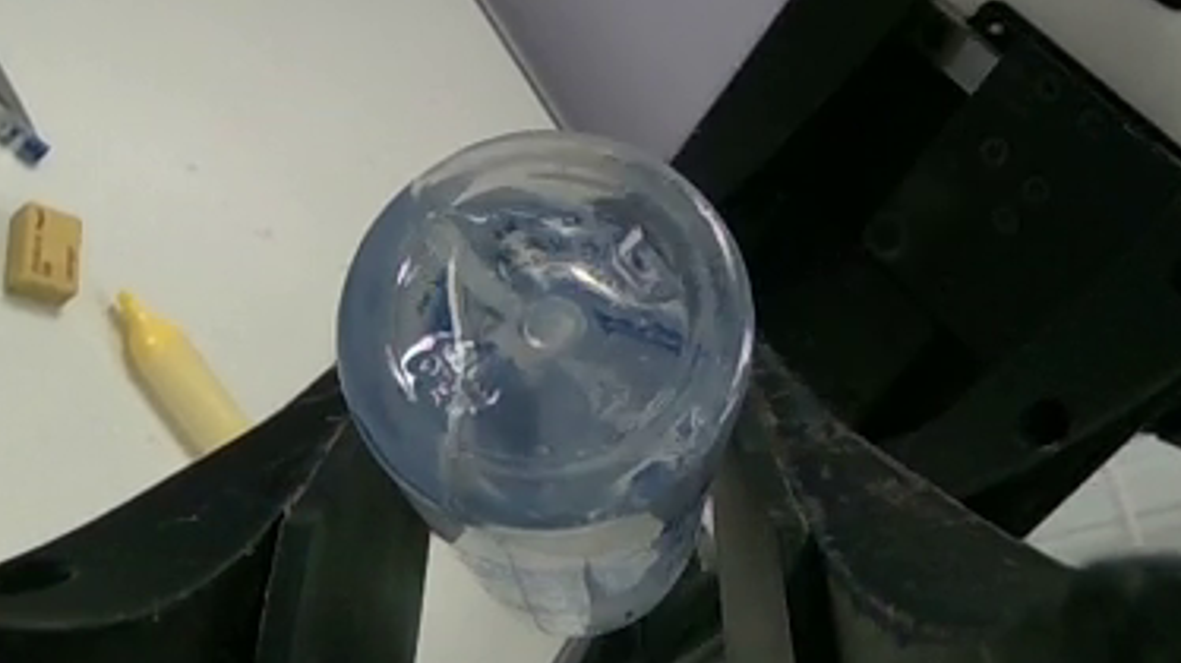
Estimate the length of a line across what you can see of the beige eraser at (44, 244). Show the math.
True size: about 3.4 cm
Opposite edges: (38, 300), (48, 209)
Size in the image = sqrt((48 - 38)^2 + (300 - 209)^2) = 92 px
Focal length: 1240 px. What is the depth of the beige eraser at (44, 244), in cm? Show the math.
Depth = focal length * true size / size in the image = 1240 * 3.4 / 92 = 45.8 cm
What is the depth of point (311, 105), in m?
0.622
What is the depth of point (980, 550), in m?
0.079
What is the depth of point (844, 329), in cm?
23.6
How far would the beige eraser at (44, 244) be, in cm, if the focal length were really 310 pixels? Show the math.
Depth = focal length * true size / size in the image = 310 * 3.4 / 92 = 11.5 cm
